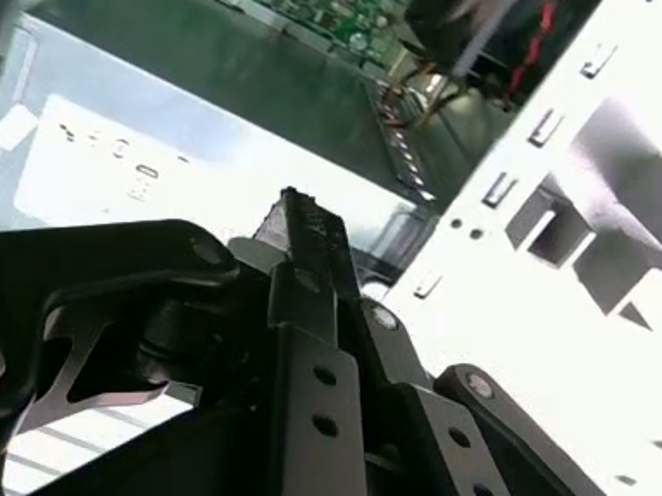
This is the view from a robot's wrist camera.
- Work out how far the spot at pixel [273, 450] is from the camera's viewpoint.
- 3.0 in
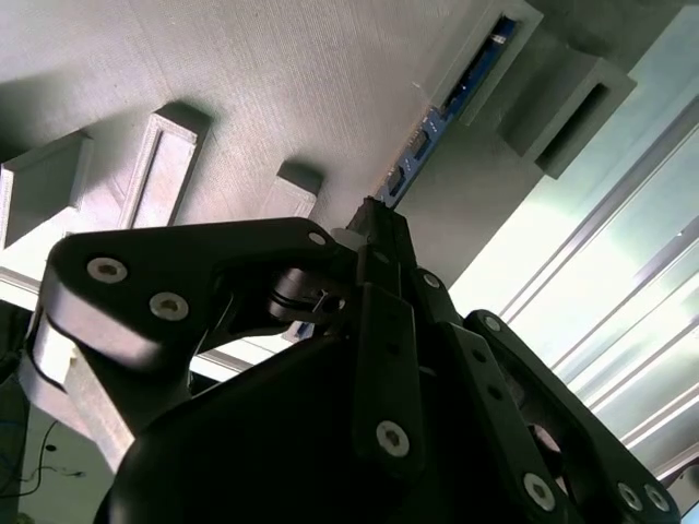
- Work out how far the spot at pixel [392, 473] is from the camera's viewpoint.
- 2.4 in
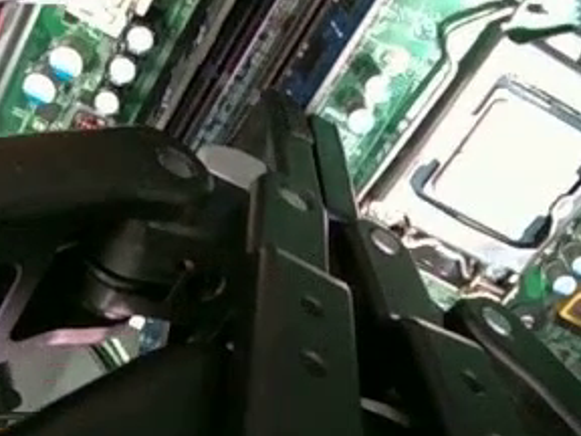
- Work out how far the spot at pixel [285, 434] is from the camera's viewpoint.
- 2.9 in
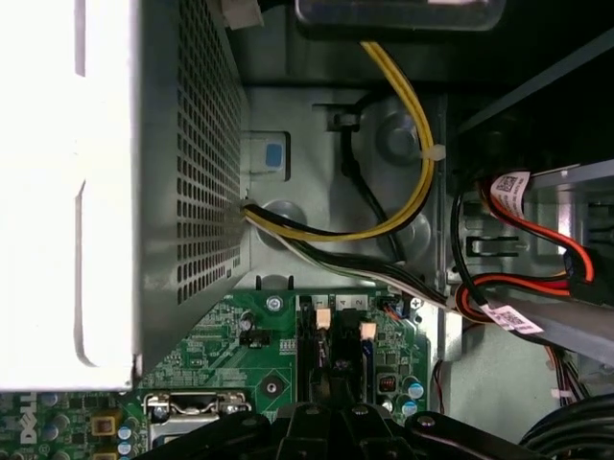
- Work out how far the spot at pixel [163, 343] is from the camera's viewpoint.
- 2.5 in
